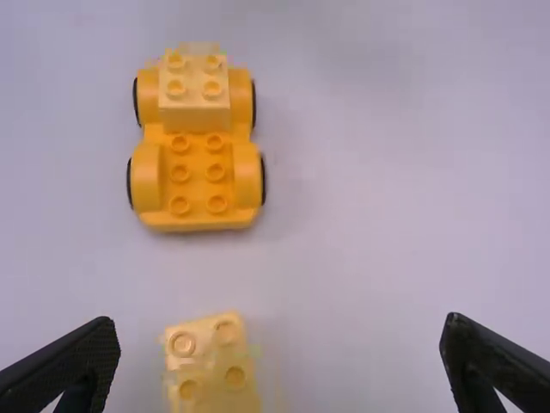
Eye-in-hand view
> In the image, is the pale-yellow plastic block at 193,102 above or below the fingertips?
above
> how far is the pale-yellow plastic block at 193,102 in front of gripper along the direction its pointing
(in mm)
around 84 mm
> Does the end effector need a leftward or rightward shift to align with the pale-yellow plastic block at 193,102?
left
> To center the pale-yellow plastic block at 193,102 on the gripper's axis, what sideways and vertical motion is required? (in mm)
left 38 mm and up 51 mm
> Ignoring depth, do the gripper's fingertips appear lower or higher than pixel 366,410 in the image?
higher
